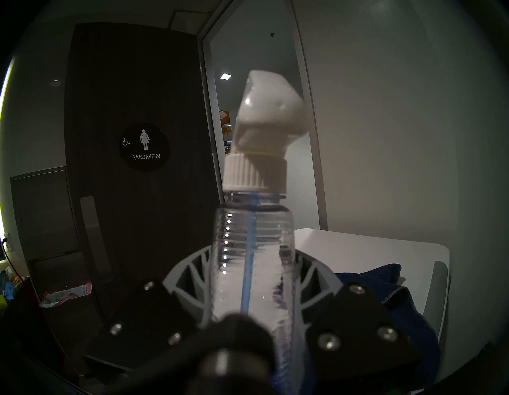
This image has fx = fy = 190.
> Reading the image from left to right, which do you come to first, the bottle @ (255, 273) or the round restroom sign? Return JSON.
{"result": "the round restroom sign"}
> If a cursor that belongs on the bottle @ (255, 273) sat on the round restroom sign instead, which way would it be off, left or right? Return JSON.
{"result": "left"}
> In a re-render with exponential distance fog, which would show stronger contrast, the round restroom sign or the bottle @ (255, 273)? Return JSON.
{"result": "the bottle"}
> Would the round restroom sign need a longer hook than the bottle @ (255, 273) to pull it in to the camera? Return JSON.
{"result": "yes"}
